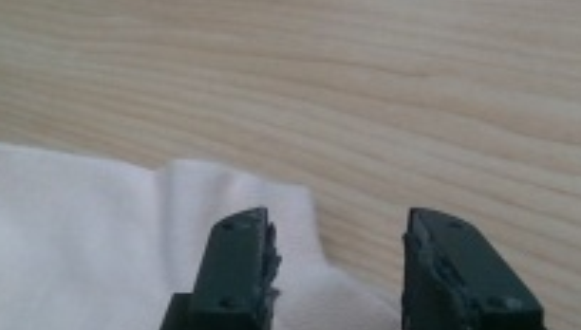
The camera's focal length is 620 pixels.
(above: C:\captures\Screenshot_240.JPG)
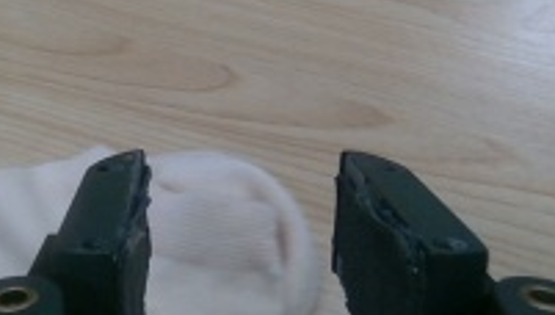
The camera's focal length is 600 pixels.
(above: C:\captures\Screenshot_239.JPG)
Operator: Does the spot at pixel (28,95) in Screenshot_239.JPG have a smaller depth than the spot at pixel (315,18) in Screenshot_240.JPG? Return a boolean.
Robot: true
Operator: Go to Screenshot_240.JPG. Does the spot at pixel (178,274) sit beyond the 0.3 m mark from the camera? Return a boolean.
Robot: false
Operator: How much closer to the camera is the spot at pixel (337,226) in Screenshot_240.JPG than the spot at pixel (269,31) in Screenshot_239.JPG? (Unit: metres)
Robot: 0.028 m
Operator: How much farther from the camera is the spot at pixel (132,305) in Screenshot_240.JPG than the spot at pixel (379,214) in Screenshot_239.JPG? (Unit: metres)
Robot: 0.075 m
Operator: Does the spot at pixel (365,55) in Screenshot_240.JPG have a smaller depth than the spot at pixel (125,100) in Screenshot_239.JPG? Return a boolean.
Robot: false
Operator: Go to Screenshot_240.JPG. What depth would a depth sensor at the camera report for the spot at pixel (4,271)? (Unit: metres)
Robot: 0.175 m
